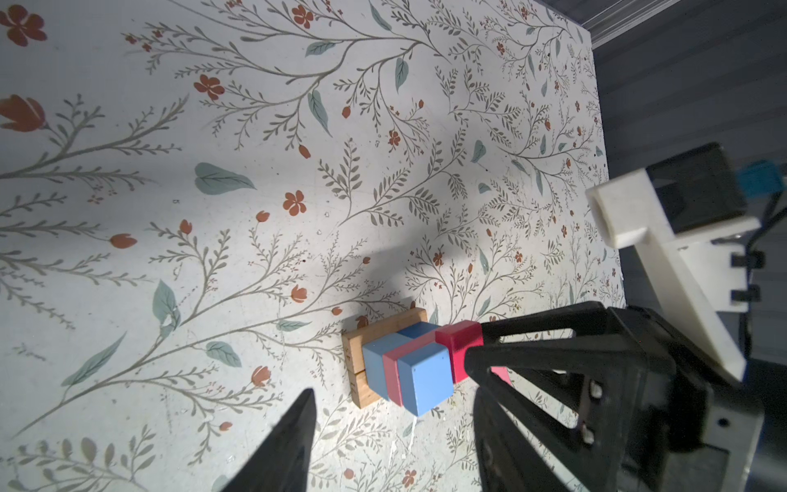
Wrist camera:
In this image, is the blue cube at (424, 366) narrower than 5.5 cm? Yes
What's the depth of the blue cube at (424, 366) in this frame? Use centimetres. 16.2
